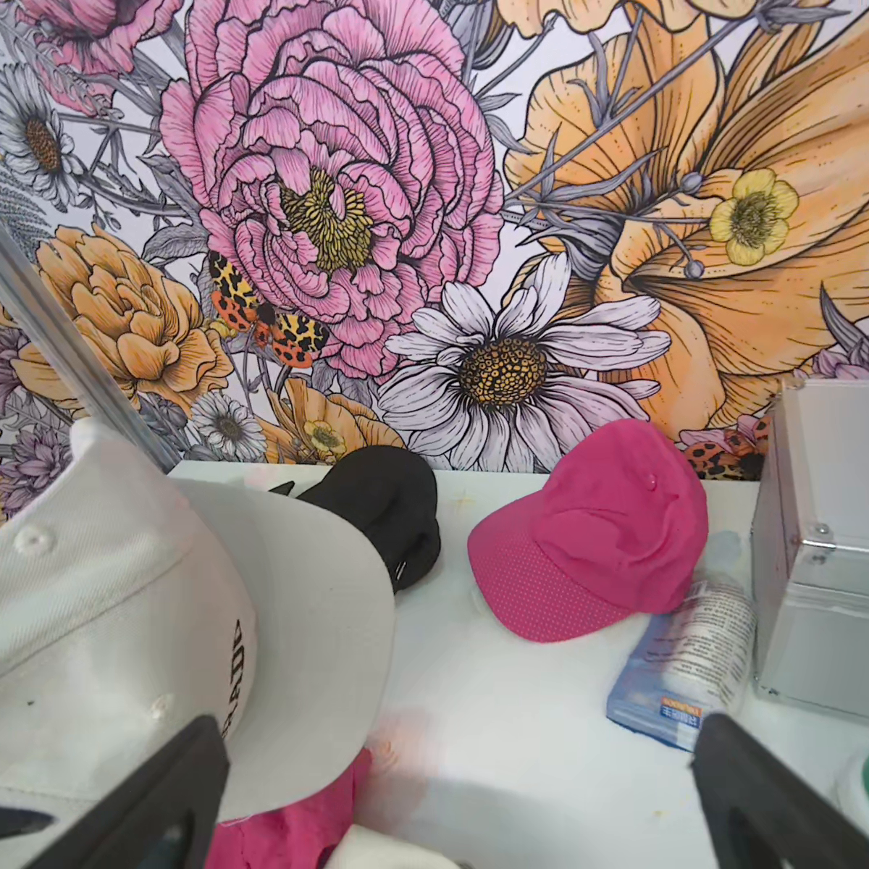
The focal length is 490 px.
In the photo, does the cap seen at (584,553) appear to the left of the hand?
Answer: Nope
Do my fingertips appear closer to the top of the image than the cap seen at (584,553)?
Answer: Nope
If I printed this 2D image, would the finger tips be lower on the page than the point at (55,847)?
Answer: Nope
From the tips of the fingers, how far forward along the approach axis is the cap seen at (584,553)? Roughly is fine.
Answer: 28 centimeters
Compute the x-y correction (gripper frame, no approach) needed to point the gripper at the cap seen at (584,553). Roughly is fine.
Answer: 11 centimeters to the right; 17 centimeters down
